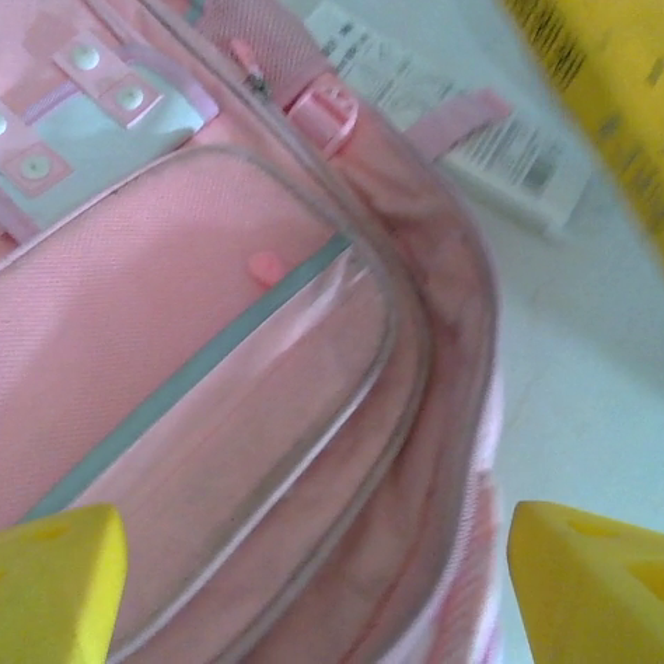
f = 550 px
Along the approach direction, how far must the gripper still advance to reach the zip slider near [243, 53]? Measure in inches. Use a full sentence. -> Measured along the approach axis, the fingertips are short of the zip slider near [243, 53] by 10.0 inches.
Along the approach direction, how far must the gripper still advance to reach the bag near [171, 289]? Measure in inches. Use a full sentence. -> Measured along the approach axis, the fingertips are short of the bag near [171, 289] by 5.8 inches.
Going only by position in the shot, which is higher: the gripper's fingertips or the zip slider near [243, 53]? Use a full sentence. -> In the shot, the zip slider near [243, 53] appears higher than the gripper's fingertips.
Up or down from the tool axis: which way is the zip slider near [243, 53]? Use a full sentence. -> To aim directly at the zip slider near [243, 53], the end effector must shift, in its own frame, up.
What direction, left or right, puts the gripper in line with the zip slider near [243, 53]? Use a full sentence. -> To line up with the zip slider near [243, 53], the gripper must shift left.
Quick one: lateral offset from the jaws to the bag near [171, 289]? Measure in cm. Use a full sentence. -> Measured sideways from the fingers, the position of the bag near [171, 289] is 6.0 centimeters left.
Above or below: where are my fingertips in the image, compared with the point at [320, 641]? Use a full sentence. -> In the image, the fingertips are above the point at [320, 641].
